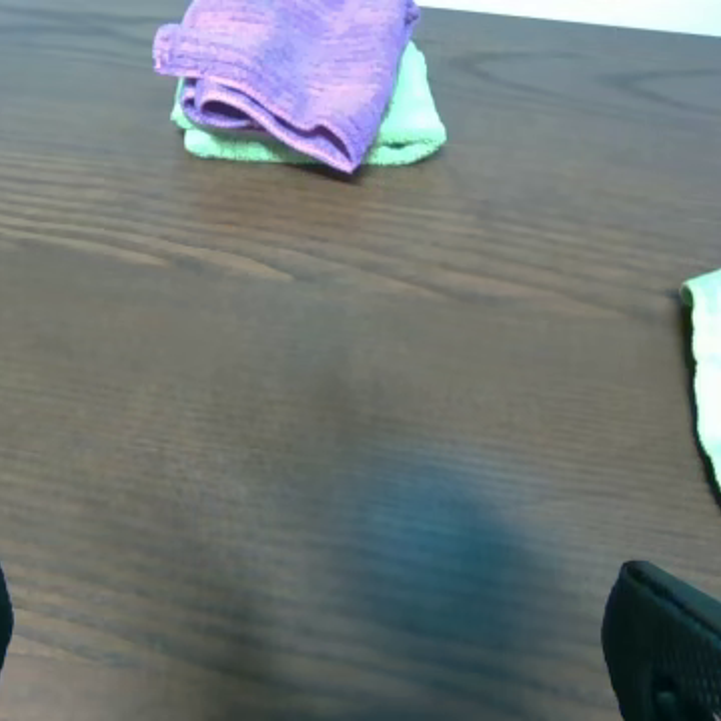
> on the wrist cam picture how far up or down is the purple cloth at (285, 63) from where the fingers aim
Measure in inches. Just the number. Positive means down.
-2.5
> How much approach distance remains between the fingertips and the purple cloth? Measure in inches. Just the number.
12.5
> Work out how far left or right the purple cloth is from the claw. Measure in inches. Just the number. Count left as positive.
0.4
